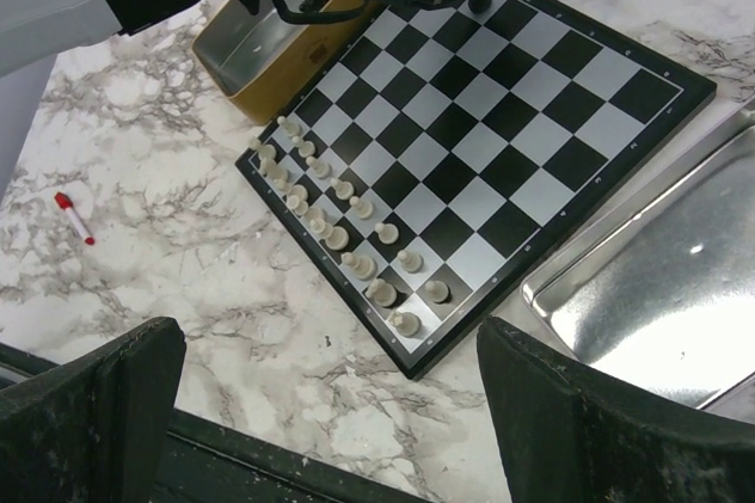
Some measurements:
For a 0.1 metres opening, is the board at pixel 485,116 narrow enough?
No
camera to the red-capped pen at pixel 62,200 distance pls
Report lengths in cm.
The depth is 65.2 centimetres.
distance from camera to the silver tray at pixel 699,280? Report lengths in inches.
The silver tray at pixel 699,280 sits about 12.5 inches away.
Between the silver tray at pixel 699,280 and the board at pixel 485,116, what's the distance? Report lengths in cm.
Close to 18.6 centimetres.
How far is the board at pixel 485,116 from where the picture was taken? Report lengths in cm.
I'd say 40.1 centimetres.
